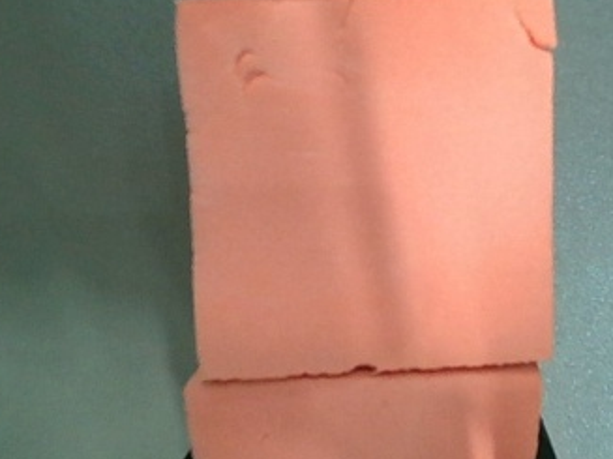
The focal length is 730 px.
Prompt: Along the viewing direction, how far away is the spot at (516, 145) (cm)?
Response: 11.1 cm

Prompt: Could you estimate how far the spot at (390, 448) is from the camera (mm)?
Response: 121 mm

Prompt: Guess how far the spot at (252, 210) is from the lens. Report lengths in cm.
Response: 11.7 cm

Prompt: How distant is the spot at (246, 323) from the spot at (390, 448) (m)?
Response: 0.031 m

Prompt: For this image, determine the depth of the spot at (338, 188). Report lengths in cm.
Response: 11.5 cm

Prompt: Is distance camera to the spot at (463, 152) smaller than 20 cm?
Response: yes

